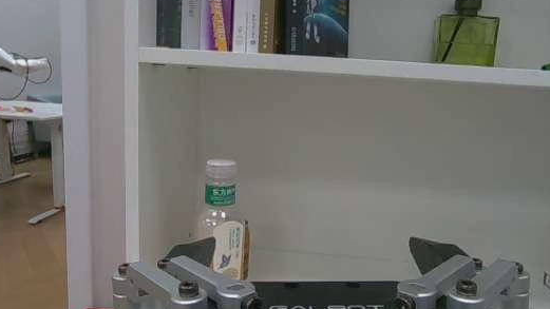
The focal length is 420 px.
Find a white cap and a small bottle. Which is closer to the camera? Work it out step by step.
White cap: pixel (219, 168), depth ~ 52.3 cm
Small bottle: pixel (467, 36), depth ~ 62.8 cm
Compare the depths: 52.3 < 62.8
Closer to the camera: white cap
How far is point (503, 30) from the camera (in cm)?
66.0
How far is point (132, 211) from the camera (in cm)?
51.4
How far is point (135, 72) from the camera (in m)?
0.49
